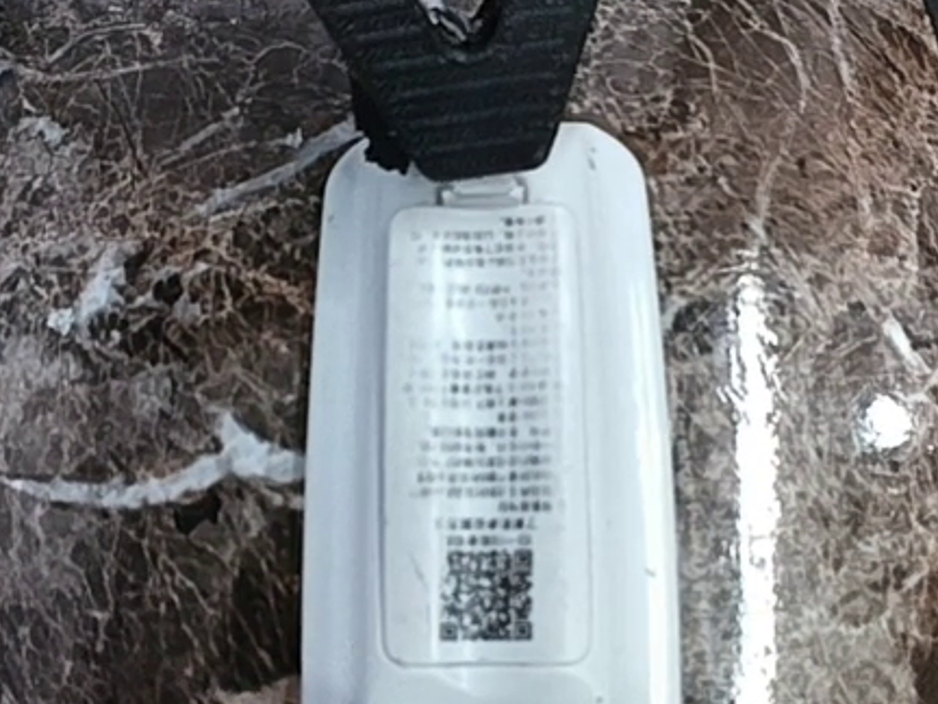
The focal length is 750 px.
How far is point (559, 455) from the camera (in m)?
0.086
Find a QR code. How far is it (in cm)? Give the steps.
Location: (485, 594)
Opposite edges: (441, 596), (530, 596)
Span in the image = 530 − 441 = 89 px
True span ≈ 1.0 cm
Distance = focal length × true span / span in the image = 750 × 1.0 / 89 = 8.4 cm
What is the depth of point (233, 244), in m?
0.125
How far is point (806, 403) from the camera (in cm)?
11.1
